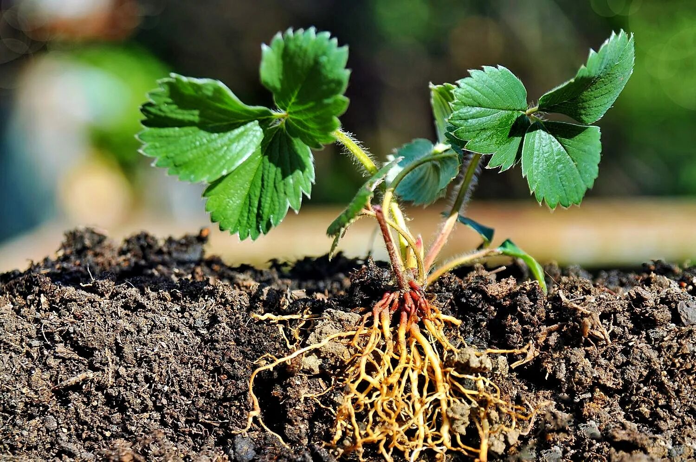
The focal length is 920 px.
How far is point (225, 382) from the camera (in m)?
0.28
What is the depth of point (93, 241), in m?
0.38
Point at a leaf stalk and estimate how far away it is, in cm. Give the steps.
Position in the image: (452, 211)
Endpoints: (426, 270), (479, 154)
Span in the image = sqrt((479 - 426)**2 + (270 - 154)**2) = 128 px
Actual span ~ 4.3 cm
Distance from the camera = focal length * actual span / span in the image = 920 * 4.3 / 128 = 30.9 cm
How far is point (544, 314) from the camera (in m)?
0.29
